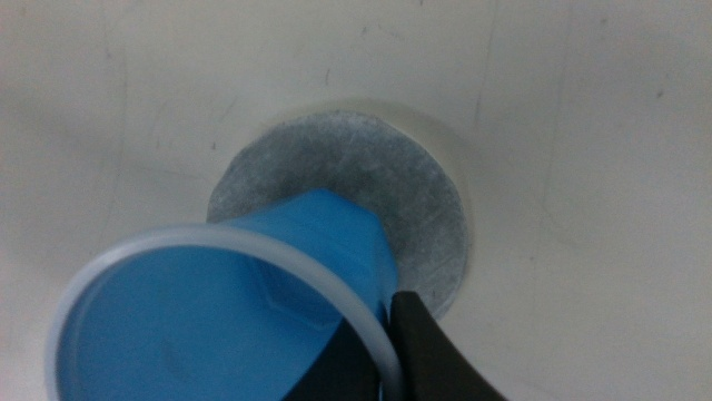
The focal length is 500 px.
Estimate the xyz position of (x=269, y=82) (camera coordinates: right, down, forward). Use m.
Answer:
(-0.027, -0.041, 0.172)

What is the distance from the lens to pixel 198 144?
0.18 m

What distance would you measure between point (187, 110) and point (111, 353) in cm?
8.4

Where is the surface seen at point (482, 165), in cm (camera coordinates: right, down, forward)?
(4.4, -1.2, 16.5)

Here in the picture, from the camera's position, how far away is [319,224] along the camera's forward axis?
162 millimetres

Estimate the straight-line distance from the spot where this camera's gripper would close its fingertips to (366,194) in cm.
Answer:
6.0

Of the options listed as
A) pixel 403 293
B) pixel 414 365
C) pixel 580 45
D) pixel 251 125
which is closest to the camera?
pixel 414 365

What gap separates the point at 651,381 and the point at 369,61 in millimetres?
145

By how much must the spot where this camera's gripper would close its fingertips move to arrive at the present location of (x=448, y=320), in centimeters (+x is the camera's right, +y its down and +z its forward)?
(2.7, 0.8, 5.5)

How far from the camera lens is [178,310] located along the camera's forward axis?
0.16 meters

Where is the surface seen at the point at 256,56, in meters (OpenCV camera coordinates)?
(-0.031, -0.050, 0.171)

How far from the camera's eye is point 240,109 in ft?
0.57

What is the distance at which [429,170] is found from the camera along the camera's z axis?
0.17m

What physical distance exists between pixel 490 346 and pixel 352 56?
0.11 metres

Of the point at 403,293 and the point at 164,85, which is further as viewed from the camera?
the point at 164,85

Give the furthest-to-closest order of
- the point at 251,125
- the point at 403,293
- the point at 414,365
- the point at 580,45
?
the point at 251,125
the point at 580,45
the point at 403,293
the point at 414,365

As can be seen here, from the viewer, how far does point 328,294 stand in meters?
0.13

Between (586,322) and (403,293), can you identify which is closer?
(403,293)

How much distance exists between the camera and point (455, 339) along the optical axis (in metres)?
0.18

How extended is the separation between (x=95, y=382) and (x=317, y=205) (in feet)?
0.27

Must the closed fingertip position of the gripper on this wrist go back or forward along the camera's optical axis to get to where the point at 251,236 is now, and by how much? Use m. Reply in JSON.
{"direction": "forward", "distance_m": 0.035}

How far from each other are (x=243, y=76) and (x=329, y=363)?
4.63 inches

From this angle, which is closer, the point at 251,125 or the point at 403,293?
the point at 403,293

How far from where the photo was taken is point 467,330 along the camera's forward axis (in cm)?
17.5

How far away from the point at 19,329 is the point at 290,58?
157 mm

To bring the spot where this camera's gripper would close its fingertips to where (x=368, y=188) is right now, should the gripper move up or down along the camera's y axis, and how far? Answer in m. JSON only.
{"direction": "up", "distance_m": 0.037}

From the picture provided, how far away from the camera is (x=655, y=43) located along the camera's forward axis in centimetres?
15.5
